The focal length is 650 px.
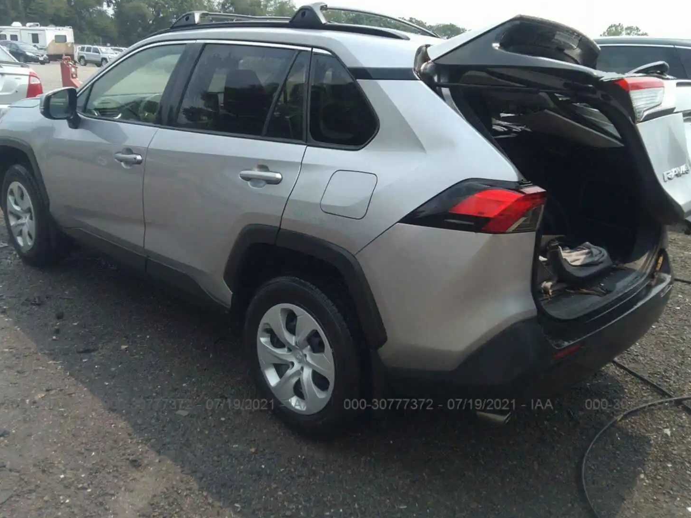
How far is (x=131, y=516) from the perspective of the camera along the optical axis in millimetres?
2501

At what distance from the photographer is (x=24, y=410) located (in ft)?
10.2

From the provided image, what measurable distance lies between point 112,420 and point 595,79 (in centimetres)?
256

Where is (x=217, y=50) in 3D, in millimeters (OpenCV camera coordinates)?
(-676, -1100, 3353)

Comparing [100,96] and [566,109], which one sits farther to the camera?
[100,96]

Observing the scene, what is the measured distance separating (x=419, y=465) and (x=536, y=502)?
49 centimetres

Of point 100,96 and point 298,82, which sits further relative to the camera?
point 100,96

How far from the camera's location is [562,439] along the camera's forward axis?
3078 mm

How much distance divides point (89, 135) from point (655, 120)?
10.3ft

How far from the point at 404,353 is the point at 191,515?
1.03 metres

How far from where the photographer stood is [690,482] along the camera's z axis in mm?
2794

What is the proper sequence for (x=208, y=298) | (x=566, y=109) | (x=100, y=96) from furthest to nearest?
(x=100, y=96)
(x=208, y=298)
(x=566, y=109)

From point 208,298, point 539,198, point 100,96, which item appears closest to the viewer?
point 539,198

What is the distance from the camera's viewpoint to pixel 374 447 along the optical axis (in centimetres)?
296

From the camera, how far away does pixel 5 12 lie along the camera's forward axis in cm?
7643

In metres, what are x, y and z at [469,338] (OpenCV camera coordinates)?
(0.45, 0.29, 2.38)

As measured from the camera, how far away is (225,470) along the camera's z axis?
277 cm

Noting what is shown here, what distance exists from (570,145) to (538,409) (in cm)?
139

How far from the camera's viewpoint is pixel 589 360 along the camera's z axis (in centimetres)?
258

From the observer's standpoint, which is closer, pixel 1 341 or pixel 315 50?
pixel 315 50

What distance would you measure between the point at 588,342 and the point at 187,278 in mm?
1995

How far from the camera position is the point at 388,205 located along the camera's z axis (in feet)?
7.97

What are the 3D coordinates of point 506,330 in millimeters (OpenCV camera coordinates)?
(578, 255, 2354)
